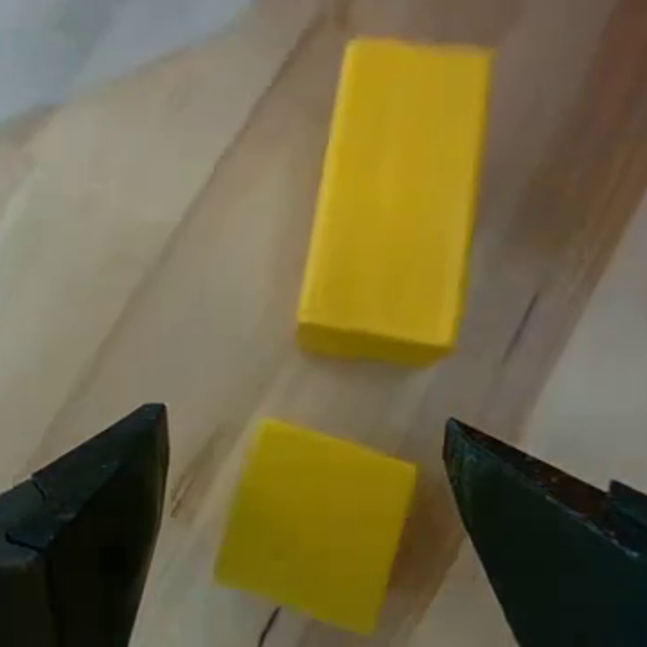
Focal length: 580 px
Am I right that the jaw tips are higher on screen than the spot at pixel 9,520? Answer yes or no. Yes.
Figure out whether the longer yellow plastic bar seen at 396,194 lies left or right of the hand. right
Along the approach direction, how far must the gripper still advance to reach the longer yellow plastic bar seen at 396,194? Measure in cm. 2
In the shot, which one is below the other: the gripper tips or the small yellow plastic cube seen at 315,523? The small yellow plastic cube seen at 315,523.
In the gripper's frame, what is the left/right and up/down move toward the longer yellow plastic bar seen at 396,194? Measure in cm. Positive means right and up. [2, 4]
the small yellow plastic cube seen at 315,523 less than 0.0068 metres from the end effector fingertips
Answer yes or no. No.
